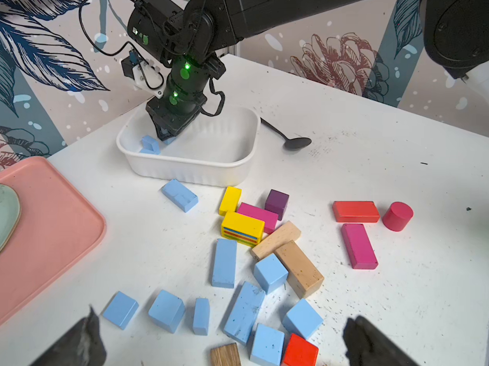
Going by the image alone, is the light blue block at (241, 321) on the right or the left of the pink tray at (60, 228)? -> right
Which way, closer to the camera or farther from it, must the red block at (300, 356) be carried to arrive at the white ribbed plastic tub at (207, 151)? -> farther
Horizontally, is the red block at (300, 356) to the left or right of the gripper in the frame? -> right
